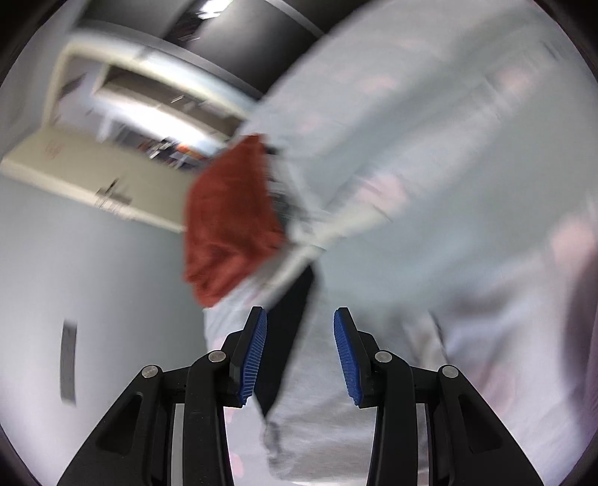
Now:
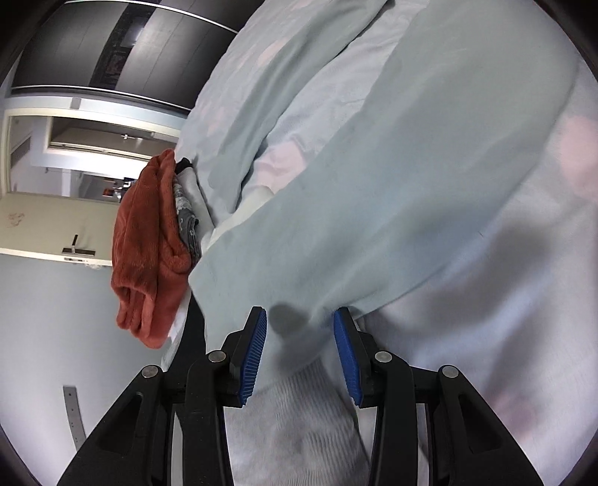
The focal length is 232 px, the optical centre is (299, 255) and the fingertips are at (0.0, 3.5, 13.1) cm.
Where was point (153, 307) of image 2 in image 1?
[240, 270]
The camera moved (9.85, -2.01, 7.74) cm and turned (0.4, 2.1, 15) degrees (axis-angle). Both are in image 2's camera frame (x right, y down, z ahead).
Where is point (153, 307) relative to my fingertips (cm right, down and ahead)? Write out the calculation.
Match in image 1: (240, 270)
Lens distortion: too large to triangulate
Depth ≈ 26.2 cm
Right of the camera ≈ -19.6 cm
Down from the camera ≈ 7.1 cm
Offset = (right, down, depth) - fingertips = (-19.6, 7.1, 26.2) - (0.0, 3.5, 13.1) = (-19.6, 3.6, 13.1) cm
Between the fingers? no
